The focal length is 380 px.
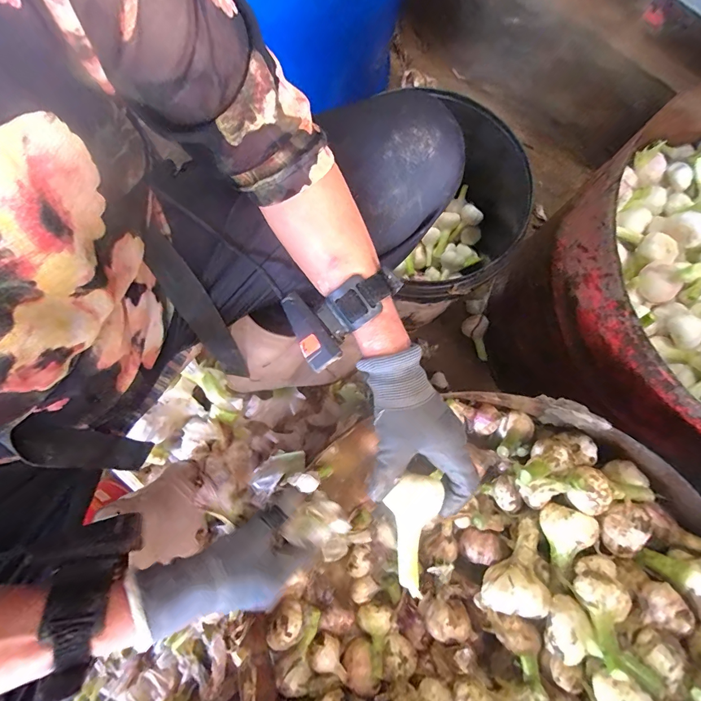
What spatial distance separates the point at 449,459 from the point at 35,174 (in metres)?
0.30

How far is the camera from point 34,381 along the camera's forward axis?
21.6 cm

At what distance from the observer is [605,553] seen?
1.525ft

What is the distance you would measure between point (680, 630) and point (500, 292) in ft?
2.17

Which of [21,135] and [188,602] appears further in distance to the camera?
[188,602]

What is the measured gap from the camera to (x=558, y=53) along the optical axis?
0.89 meters

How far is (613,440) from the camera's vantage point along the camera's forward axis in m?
0.48

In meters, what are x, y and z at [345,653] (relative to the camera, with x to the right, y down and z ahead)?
(-0.007, 0.397, 0.495)

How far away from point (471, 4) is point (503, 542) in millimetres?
1165

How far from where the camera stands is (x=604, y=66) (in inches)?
33.37

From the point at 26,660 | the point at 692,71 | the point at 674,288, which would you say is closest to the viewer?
the point at 26,660

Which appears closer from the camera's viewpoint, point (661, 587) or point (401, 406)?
point (401, 406)

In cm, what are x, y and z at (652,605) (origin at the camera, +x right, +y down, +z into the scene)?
(33.4, 28.2, 41.6)

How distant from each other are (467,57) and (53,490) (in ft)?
4.12

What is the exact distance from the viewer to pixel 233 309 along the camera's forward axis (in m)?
0.38

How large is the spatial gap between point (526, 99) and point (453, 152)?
918 millimetres

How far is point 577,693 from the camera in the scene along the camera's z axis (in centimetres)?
42.9

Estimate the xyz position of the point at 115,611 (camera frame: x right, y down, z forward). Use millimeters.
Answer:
(-158, 175, 253)

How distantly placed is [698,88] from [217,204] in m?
0.98

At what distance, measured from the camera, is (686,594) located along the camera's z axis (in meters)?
0.42

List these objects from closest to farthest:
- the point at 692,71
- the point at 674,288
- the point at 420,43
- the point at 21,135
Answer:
the point at 21,135 → the point at 674,288 → the point at 692,71 → the point at 420,43

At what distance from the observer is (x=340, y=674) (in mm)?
476

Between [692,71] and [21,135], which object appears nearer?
[21,135]
